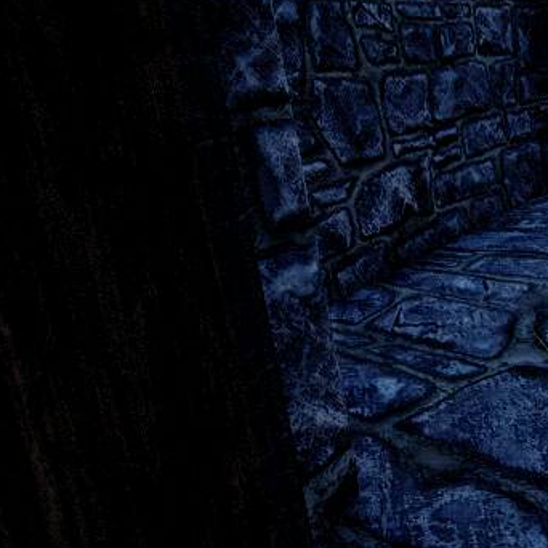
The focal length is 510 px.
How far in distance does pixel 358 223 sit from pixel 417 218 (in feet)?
2.71

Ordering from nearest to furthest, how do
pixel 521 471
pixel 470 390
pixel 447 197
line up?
pixel 521 471 < pixel 470 390 < pixel 447 197

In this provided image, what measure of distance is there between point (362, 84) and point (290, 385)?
312 cm

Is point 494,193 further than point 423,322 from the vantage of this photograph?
Yes

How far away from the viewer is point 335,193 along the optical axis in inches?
163

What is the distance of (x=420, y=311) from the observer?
375cm

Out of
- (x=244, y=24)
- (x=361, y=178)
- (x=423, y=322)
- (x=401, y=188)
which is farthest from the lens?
(x=401, y=188)

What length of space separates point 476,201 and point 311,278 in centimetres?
414

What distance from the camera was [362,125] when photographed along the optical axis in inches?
167

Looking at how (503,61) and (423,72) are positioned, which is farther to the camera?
(503,61)

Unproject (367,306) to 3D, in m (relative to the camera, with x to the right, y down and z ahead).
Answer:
(0.75, 0.23, 4.05)

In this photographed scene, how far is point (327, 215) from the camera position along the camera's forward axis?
410cm

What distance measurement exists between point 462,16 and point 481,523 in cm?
489

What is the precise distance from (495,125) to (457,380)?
389 cm

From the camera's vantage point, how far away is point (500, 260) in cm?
438

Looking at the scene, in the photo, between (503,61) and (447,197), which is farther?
(503,61)

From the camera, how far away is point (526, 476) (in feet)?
6.84

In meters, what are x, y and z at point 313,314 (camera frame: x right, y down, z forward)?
(0.16, 0.14, 1.95)

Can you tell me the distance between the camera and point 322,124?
396cm

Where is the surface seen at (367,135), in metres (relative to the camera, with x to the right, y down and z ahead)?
(0.83, -1.22, 4.28)

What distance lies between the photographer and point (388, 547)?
1.97 meters

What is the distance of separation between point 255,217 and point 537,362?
1.95 m

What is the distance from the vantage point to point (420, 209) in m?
4.82
